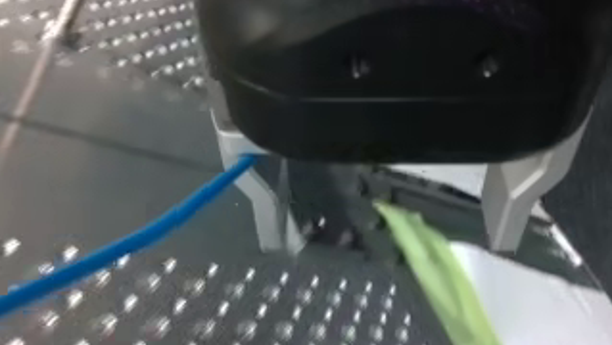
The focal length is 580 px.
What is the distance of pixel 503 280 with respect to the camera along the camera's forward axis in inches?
16.95

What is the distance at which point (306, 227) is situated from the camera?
0.316 m

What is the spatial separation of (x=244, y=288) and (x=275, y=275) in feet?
0.075

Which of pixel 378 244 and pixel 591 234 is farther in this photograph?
pixel 591 234

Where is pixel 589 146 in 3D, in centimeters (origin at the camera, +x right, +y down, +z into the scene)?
(31.8, -2.9, 63.9)

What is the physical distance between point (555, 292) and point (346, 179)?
0.751ft

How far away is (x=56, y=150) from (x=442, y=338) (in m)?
0.221

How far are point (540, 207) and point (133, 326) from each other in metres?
0.538

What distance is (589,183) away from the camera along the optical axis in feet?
2.030

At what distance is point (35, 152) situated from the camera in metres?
0.250

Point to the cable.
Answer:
[94, 265]

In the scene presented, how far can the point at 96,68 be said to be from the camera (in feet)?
1.048

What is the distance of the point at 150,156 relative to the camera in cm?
29.1

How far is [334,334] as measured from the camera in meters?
0.273

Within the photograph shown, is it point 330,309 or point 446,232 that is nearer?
point 330,309

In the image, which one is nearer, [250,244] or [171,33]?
[250,244]

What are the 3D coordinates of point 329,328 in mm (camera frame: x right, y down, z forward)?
(11, 75, 274)

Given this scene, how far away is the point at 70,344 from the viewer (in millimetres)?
195
